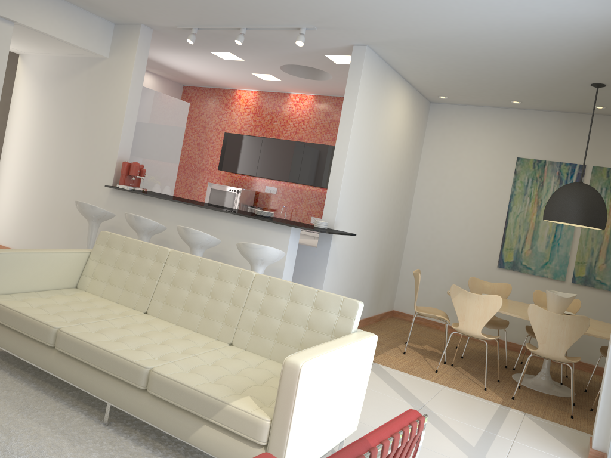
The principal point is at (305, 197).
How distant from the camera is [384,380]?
473 cm

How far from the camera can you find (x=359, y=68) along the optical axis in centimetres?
560

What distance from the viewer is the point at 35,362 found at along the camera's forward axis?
3.29 m

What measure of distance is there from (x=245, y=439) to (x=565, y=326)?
11.2ft

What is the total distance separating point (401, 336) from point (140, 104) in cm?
442

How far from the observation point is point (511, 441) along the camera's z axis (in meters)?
3.86

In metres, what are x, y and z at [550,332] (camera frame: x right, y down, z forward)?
(2.22, 1.22, 4.78)

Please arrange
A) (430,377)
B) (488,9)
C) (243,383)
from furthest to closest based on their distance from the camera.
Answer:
(430,377), (488,9), (243,383)

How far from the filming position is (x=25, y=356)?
3.34 metres

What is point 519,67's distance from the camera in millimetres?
5429

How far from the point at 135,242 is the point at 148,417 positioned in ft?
5.38

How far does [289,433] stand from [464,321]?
3240mm

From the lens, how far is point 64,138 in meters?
6.85

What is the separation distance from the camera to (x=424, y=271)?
758cm

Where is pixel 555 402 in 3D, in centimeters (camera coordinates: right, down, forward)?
(237, 195, 501)

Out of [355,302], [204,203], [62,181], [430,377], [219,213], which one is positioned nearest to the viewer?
[355,302]

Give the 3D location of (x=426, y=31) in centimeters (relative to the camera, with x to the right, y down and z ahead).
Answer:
(111, -154, 487)

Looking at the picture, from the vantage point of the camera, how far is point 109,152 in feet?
21.0

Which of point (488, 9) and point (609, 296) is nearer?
point (488, 9)

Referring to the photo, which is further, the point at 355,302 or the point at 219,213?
the point at 219,213

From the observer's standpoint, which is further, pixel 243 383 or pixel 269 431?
pixel 243 383

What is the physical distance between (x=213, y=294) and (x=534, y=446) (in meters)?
2.58

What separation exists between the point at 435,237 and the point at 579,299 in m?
2.06
